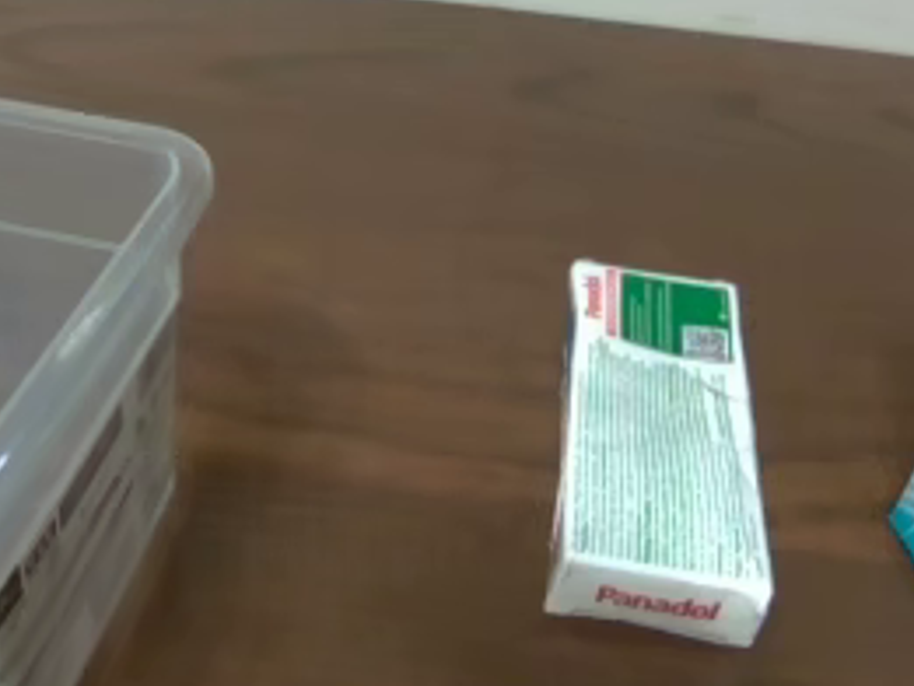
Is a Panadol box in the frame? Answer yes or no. Yes.
